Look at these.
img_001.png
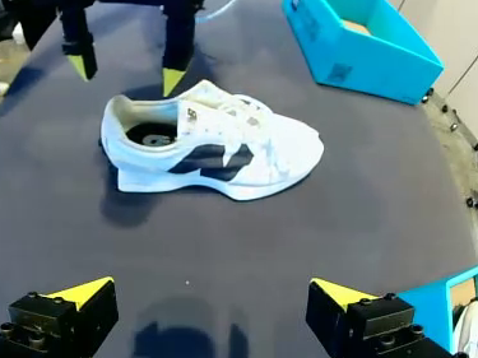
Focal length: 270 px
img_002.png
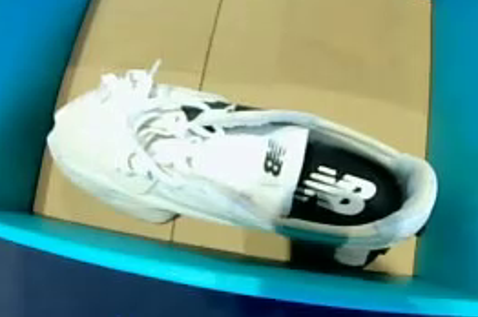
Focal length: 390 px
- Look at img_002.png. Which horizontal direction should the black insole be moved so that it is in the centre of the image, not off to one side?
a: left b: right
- a: left
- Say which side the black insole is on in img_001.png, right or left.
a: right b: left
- b: left
